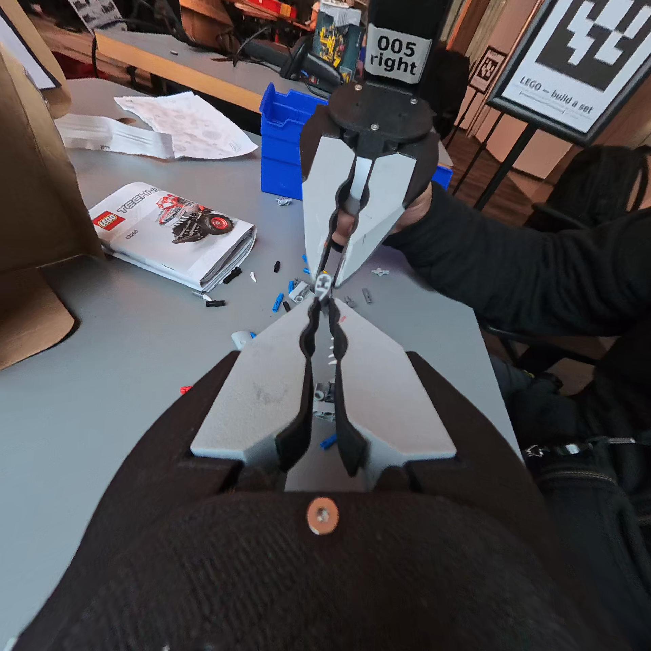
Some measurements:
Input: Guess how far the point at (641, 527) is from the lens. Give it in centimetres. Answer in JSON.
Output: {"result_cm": 22.1}
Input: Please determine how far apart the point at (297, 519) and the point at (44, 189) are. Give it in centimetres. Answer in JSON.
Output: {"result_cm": 27.8}
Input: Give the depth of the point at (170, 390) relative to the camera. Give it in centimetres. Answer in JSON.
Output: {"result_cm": 18.6}
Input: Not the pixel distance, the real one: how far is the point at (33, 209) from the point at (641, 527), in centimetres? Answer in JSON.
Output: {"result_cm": 52.8}
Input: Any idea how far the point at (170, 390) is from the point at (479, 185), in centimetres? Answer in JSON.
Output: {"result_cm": 436.4}
